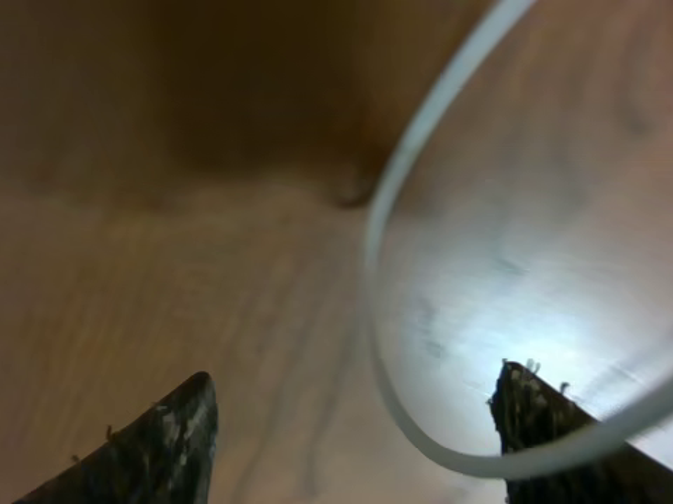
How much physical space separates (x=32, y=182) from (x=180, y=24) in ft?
0.220

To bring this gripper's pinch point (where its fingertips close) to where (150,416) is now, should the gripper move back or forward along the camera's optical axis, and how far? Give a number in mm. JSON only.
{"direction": "back", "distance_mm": 20}

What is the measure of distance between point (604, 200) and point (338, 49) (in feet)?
0.279

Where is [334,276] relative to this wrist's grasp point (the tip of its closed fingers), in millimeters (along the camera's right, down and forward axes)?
(-2, -27, 46)

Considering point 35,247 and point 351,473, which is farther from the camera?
point 351,473

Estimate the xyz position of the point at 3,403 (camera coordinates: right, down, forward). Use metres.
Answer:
(-0.123, 0.056, 0.170)

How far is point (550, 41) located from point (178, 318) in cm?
13.6

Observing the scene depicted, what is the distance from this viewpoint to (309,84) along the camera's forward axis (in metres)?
0.122

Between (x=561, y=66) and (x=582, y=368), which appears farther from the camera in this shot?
(x=582, y=368)

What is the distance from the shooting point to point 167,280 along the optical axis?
0.480ft

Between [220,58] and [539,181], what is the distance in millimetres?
94

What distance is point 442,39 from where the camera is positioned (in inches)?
4.56

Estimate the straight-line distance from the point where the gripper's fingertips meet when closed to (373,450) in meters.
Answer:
0.078

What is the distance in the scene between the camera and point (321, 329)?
0.485 feet

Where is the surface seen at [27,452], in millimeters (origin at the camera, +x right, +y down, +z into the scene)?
(-119, 78, 177)

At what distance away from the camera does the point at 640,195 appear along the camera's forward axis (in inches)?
4.92

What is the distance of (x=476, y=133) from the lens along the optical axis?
123 mm

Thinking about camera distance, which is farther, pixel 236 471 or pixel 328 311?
pixel 236 471

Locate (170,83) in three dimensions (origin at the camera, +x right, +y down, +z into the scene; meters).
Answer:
(-0.046, -0.047, 0.126)

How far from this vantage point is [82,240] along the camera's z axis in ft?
0.473

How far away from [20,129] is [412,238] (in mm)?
120

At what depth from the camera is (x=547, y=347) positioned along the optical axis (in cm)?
14.3

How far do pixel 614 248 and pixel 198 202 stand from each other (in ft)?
0.405

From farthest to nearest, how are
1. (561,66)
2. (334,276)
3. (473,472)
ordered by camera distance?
(473,472) > (334,276) > (561,66)

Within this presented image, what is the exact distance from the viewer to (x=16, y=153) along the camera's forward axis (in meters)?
0.136

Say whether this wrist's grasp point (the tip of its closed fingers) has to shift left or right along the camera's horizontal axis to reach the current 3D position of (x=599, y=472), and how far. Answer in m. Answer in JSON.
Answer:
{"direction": "right", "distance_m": 0.033}

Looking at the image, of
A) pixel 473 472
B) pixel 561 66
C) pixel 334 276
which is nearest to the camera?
pixel 561 66
